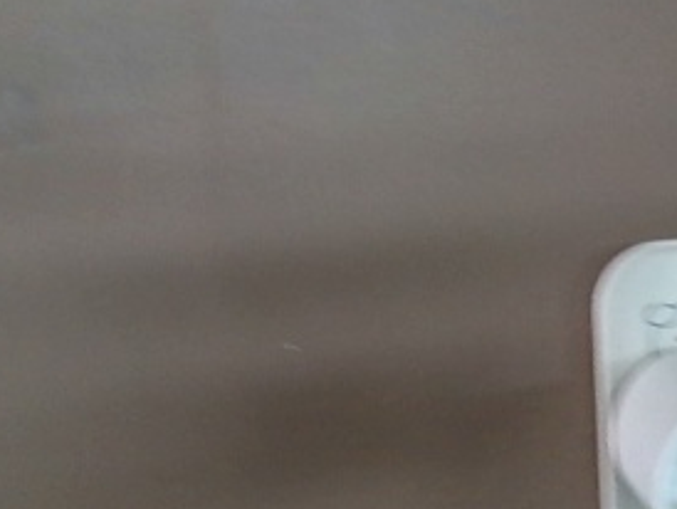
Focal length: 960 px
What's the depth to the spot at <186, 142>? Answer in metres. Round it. 0.47 m
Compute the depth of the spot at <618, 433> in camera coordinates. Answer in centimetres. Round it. 50 cm
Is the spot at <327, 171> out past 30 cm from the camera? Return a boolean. true
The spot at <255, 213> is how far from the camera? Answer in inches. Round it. 19 in
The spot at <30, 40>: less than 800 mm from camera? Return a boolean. true
